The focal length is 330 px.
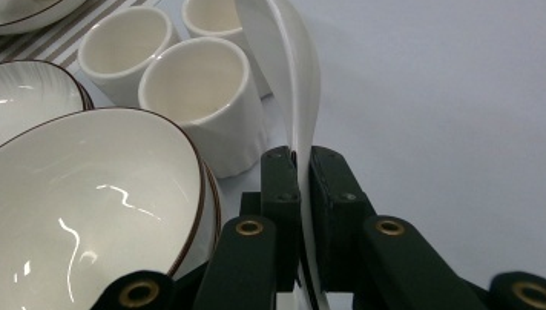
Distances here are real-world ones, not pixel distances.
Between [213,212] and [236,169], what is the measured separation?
80 millimetres

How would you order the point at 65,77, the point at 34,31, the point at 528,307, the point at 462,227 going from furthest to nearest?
the point at 34,31, the point at 65,77, the point at 462,227, the point at 528,307

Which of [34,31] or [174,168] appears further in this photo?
[34,31]

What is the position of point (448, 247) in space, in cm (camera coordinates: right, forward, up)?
(9.6, 18.2, -5.1)

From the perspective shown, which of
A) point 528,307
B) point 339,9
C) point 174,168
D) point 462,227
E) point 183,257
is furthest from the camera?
point 339,9

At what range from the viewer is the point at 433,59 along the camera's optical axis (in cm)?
24.3

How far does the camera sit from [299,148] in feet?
0.337

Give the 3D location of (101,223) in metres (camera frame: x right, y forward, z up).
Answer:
(-0.091, 0.176, -0.036)

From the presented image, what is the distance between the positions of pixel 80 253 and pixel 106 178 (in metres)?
0.040

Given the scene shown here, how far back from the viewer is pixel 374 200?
202 mm

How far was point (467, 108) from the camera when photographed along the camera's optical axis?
22.0cm

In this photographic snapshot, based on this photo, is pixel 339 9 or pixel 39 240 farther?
pixel 339 9

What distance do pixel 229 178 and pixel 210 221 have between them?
95mm

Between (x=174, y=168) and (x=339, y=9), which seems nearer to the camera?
(x=174, y=168)

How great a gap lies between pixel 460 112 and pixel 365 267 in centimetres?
18.8

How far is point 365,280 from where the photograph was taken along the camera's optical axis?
0.072m

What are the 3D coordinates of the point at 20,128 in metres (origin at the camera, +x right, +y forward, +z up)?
(-0.206, 0.269, 0.022)

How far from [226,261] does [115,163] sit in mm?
135

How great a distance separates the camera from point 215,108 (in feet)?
0.789

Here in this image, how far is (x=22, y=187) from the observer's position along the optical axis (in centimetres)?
15.9

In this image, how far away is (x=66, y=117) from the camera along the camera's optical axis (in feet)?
0.527

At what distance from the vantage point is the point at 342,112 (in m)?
0.236

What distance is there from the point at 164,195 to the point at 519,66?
245 millimetres
